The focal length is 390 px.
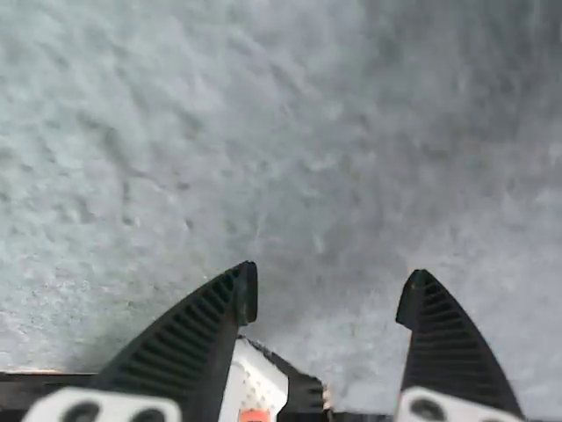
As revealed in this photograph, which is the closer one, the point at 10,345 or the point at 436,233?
the point at 436,233

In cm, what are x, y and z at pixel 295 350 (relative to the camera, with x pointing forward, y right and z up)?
(26.0, 0.4, -9.1)

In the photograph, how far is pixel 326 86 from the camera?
6.65 inches

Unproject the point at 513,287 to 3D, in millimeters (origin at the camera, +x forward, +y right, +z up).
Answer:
(218, 123, -41)

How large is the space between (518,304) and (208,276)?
0.177 metres

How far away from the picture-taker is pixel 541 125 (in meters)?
0.170

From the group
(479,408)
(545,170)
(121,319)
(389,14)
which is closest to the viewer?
(479,408)

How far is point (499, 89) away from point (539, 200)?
0.201 ft

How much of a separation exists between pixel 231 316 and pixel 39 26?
14.9 centimetres

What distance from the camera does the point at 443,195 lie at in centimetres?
19.2

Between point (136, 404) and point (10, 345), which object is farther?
point (10, 345)

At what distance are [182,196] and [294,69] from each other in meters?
0.086

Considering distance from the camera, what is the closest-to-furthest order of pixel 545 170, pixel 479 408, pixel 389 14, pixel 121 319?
pixel 479 408, pixel 389 14, pixel 545 170, pixel 121 319

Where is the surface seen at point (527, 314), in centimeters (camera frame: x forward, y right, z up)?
(22.8, 13.7, -5.9)

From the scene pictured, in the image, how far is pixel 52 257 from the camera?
23.3cm

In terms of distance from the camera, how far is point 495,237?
0.202 m

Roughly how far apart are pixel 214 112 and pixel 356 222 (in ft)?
0.290

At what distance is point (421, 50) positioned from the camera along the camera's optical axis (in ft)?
0.521

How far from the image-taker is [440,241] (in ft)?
0.675

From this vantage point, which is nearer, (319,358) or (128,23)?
(128,23)

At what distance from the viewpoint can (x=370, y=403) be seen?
0.284 m

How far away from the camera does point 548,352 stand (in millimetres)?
243

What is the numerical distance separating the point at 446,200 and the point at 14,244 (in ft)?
0.790
